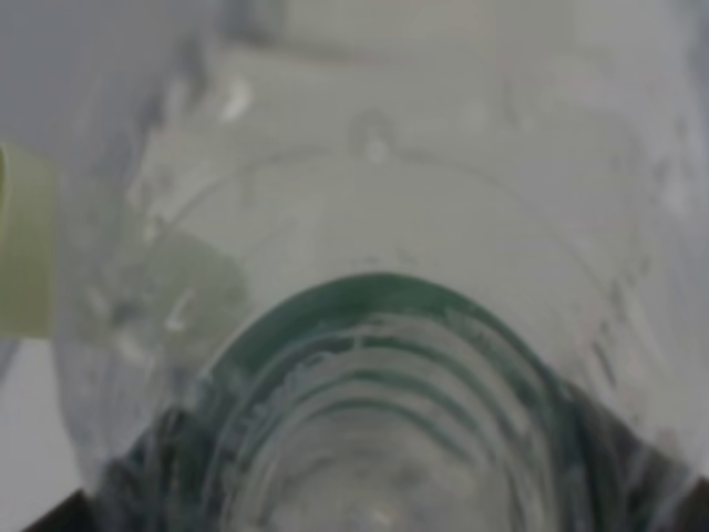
Input: the depth at point (48, 26)? In millimetres, please. Reply in plain English.
Output: 380 millimeters or so.
Input: Q: distance between point (22, 172) and point (12, 376)? In millimetres, please. Reply in plain English.
Output: Roughly 127 millimeters in a straight line.
Input: Depth of point (685, 508) from the viewer? In millimetres, please. Reply in plain English.
Output: Close to 78 millimeters.
Input: Please compute the straight-line distance between point (26, 160) and point (34, 101). In millimetres, please. Reply in plain English.
Output: approx 197 millimeters
Input: At what distance from the camera does point (31, 135) appear? In millimetres, please. Reply in plain English.
Output: Estimated at 379 millimeters.
Input: Compare point (26, 160) with point (12, 376): which one is closer to the camera? Reply in plain English.
Output: Point (26, 160) is closer to the camera.
